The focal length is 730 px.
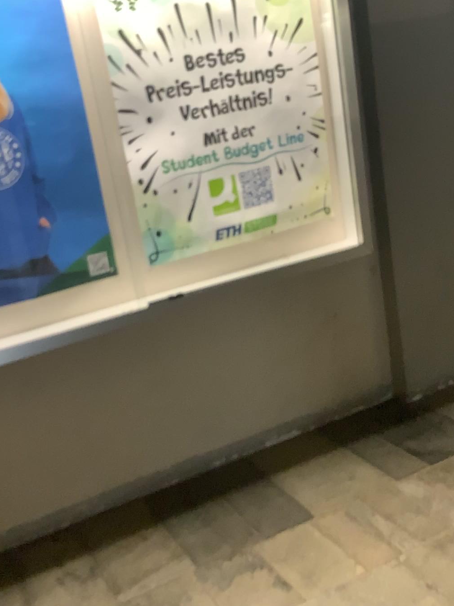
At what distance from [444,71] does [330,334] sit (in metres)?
1.22

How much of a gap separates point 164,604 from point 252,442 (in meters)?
0.95

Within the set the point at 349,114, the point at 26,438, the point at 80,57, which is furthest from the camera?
the point at 349,114

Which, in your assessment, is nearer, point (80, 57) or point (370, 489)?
point (80, 57)

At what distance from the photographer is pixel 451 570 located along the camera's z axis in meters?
2.19

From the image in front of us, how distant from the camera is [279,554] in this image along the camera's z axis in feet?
7.87

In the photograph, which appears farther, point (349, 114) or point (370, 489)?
point (349, 114)

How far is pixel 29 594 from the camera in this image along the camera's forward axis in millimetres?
2394

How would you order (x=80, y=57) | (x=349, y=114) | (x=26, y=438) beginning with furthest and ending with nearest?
(x=349, y=114), (x=26, y=438), (x=80, y=57)

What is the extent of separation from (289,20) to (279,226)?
78 cm

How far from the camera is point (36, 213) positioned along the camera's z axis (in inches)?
96.4

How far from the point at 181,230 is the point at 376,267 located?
3.13 feet

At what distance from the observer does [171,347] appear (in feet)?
9.28

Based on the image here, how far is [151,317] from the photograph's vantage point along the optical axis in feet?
8.98

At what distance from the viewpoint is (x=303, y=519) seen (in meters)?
2.56

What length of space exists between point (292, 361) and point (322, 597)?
111cm

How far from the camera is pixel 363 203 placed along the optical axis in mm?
3016

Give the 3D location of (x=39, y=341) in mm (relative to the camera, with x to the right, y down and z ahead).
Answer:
(-631, 129, 2438)

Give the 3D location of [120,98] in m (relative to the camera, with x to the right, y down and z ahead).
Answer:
(-0.37, -0.71, 2.51)

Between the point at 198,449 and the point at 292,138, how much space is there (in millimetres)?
1298

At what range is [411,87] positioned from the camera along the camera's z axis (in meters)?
3.01

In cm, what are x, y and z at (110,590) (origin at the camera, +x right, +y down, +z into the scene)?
(-37, 92, 234)
